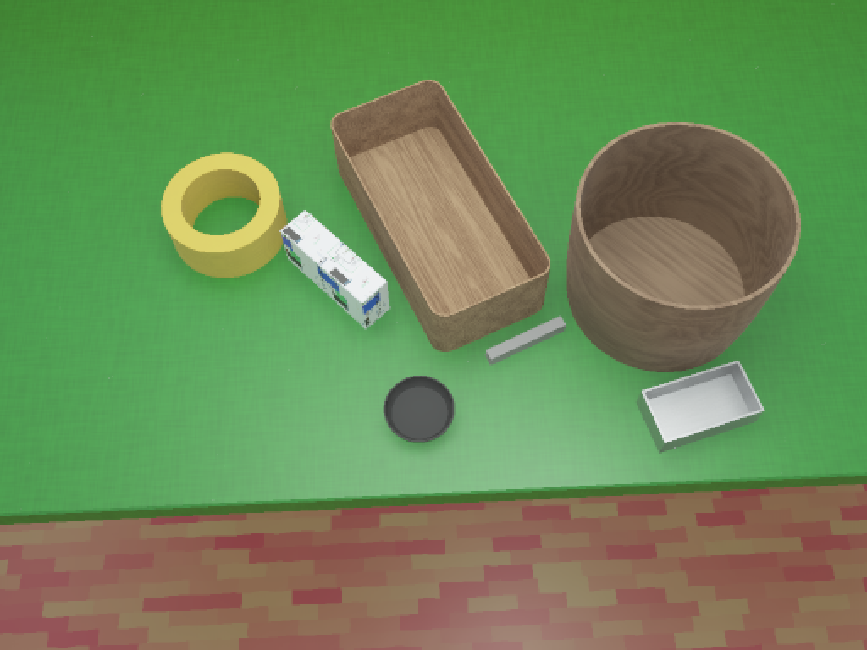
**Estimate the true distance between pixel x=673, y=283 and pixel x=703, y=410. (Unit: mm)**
132

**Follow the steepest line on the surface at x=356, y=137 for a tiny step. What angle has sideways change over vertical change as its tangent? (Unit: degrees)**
0

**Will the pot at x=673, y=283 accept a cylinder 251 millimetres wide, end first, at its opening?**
no

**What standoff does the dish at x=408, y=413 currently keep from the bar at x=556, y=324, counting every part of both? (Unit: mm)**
49

